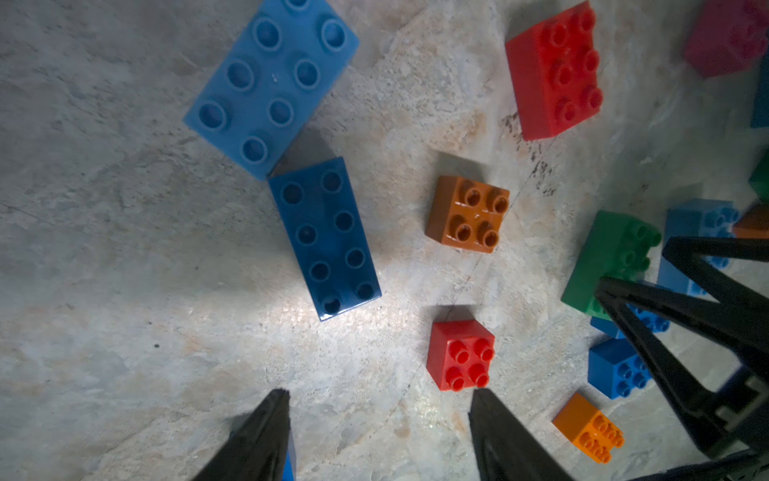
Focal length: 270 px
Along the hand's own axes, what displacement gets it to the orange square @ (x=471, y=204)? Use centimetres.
right: 4.5 cm, up: 4.5 cm, forward: 6.3 cm
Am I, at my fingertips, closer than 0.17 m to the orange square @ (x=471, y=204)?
yes
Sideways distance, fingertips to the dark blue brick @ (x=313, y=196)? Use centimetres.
left: 2.8 cm
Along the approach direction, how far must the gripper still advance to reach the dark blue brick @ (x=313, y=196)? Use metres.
0.047 m
